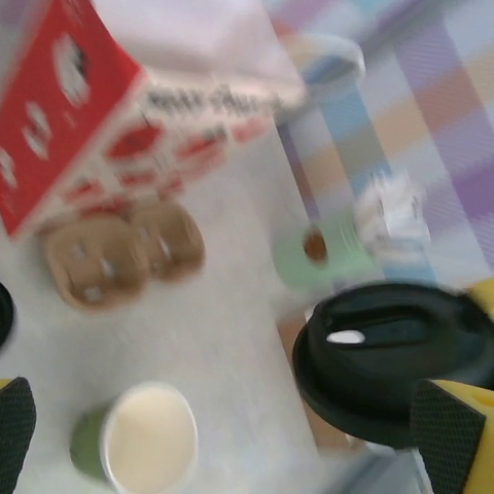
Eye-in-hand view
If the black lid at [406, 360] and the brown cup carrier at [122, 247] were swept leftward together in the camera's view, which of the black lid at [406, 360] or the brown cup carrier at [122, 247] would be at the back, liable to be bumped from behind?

the black lid

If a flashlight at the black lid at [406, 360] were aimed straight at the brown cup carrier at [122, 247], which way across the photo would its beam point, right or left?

left

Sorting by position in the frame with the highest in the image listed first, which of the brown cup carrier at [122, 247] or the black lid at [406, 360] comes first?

the brown cup carrier

